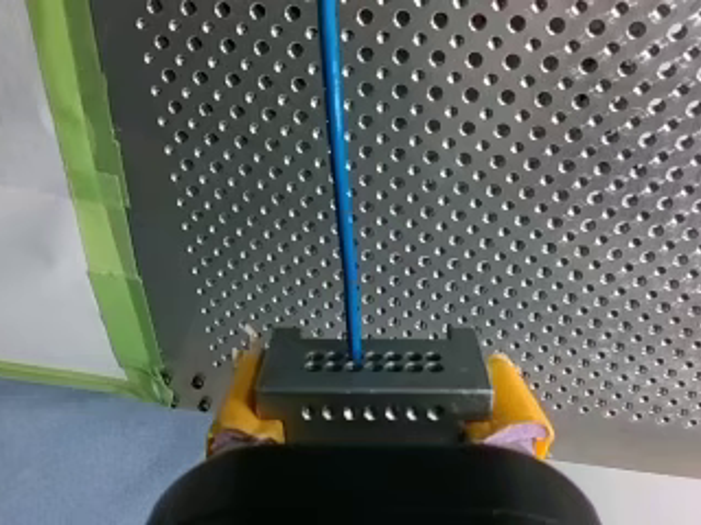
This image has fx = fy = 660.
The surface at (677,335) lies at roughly 452 mm from the camera.
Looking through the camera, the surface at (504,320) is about 472 mm away.
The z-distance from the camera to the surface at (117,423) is 697 mm.
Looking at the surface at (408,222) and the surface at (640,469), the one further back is the surface at (640,469).
